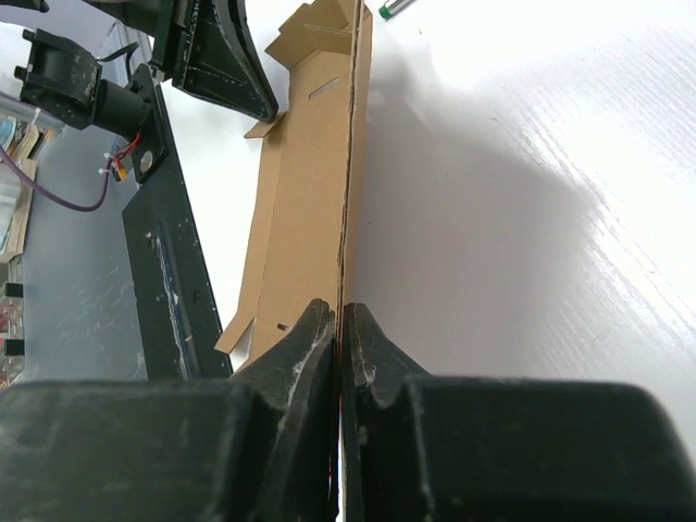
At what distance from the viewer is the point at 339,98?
1.005ft

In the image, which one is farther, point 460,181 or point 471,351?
point 460,181

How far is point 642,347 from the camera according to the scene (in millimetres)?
211

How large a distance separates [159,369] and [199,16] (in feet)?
1.15

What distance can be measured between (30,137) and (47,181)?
0.515 ft

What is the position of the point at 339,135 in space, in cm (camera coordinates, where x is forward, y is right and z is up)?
(30.5, -0.4, 8.7)

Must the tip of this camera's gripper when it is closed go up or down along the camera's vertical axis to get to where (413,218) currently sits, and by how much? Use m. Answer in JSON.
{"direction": "up", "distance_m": 0.047}

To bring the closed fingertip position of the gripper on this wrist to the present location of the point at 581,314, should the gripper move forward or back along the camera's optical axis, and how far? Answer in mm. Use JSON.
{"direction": "forward", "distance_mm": 81}

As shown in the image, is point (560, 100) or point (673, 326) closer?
point (673, 326)

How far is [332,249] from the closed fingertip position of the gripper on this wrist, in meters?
0.16

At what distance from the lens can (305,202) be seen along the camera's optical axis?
0.34 meters

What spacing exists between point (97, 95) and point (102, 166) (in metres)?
0.17

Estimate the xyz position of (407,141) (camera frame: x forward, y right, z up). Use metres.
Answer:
(0.321, 0.046, 0.087)

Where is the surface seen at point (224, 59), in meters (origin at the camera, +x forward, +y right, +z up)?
(0.353, -0.101, 0.165)

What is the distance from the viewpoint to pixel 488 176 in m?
0.28

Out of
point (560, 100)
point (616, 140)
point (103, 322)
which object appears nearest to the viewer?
point (616, 140)

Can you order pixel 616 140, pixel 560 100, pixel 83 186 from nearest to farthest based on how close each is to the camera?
pixel 616 140
pixel 560 100
pixel 83 186

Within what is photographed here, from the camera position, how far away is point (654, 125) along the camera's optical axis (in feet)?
0.74

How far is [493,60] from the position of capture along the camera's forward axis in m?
0.29

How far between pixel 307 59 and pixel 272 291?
0.19m

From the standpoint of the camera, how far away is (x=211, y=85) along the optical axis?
0.37m

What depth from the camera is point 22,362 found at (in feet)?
2.42

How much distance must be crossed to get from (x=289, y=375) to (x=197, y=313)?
0.39 m

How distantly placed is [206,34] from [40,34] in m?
0.27

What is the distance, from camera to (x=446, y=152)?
0.30 metres

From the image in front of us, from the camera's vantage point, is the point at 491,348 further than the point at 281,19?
No

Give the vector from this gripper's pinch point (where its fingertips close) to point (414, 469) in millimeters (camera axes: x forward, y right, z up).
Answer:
(-113, 8, 1)
